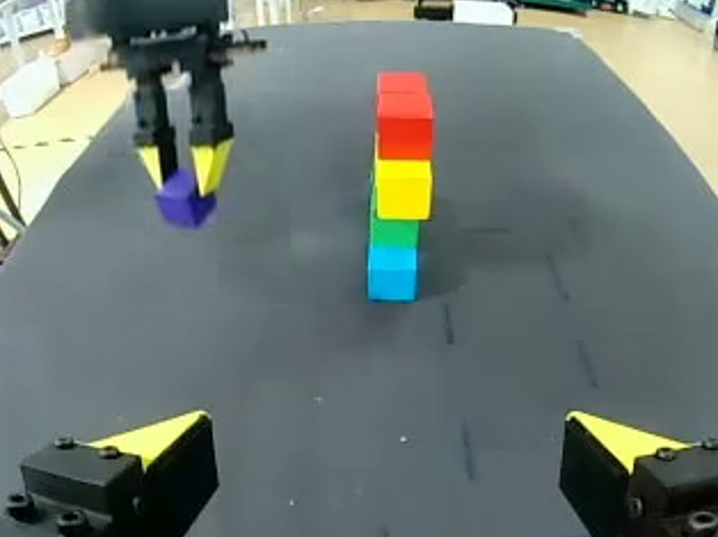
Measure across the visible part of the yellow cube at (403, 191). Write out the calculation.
True size ≈ 3.2 cm
Endpoints: (403, 161), (403, 218)
Size in the image = 218 − 161 = 57 px
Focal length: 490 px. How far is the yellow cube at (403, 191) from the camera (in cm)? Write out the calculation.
Depth = focal length × true size ÷ size in the image = 490 × 3.2 ÷ 57 = 27.5 cm
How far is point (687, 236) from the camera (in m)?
0.372
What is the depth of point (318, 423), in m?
0.249
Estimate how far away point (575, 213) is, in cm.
38.8
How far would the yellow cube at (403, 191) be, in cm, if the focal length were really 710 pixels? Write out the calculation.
Depth = focal length × true size ÷ size in the image = 710 × 3.2 ÷ 57 = 39.9 cm
